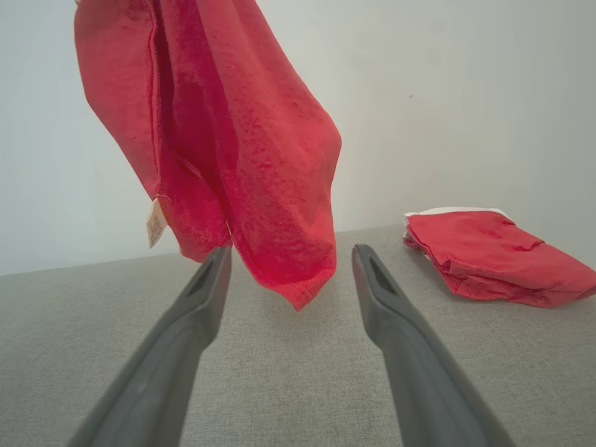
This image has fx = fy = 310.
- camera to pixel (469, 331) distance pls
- Estimated at 10.7 in.
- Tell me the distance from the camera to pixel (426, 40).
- Estimated at 22.7 in.
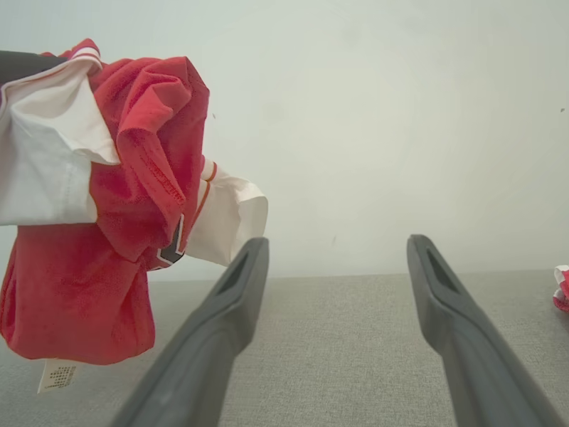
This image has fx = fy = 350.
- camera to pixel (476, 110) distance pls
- Estimated at 20.6 in.
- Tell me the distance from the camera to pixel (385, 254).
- Estimated at 24.9 in.
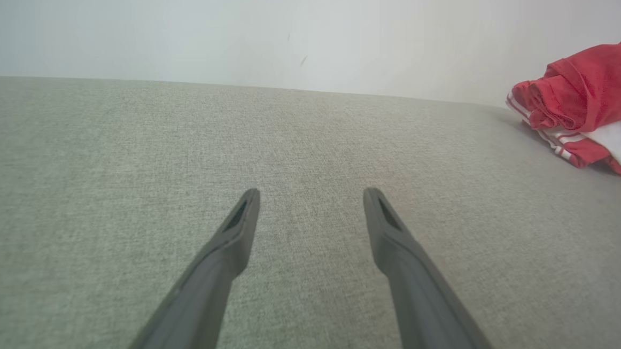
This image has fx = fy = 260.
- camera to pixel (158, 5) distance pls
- Estimated at 15.0 in.
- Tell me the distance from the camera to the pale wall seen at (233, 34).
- Estimated at 17.1 in.
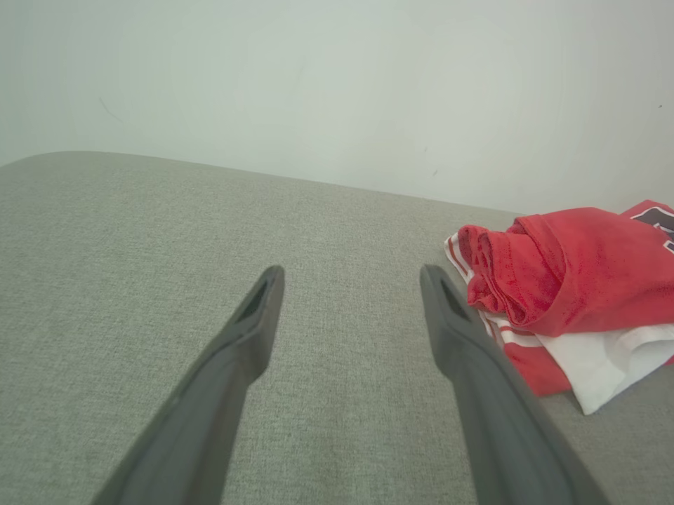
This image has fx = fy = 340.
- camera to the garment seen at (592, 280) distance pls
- Estimated at 9.2 in.
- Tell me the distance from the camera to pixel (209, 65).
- Estimated at 22.3 in.
